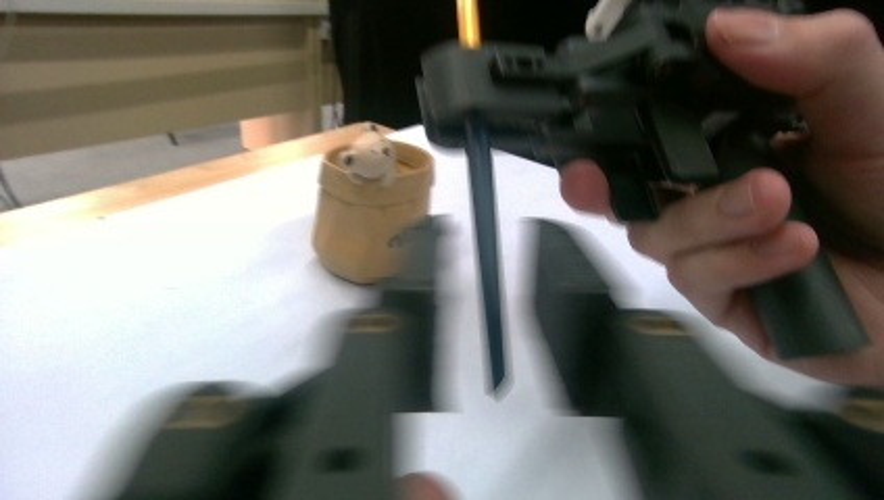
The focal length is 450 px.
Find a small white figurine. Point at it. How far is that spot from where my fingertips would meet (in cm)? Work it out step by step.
Where the fingertips would meet: pixel (483, 275), depth ~ 11.2 cm
Small white figurine: pixel (365, 159), depth ~ 25.7 cm
Ahead = object depth - fingertip depth = 25.7 - 11.2 = 14.5 cm
Right of the fingertips ~ -5.3 cm
Down from the fingertips ~ -5.8 cm
Total distance = sqrt(ahead**2 + right**2 + down**2) = sqrt(14.5**2 + (-5.3)**2 + (-5.8)**2) = 16.5 cm
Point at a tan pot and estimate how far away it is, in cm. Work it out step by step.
Position in the image: (365, 211)
Edge pixels: (320, 205), (422, 217)
Size in pixels = sqrt((422 - 320)**2 + (217 - 205)**2) = 103 px
Real size ~ 6.6 cm
Distance from the camera = focal length * real size / size in pixels = 450 * 6.6 / 103 = 28.8 cm
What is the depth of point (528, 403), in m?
0.23
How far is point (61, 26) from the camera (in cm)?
115.0
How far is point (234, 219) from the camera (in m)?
0.36
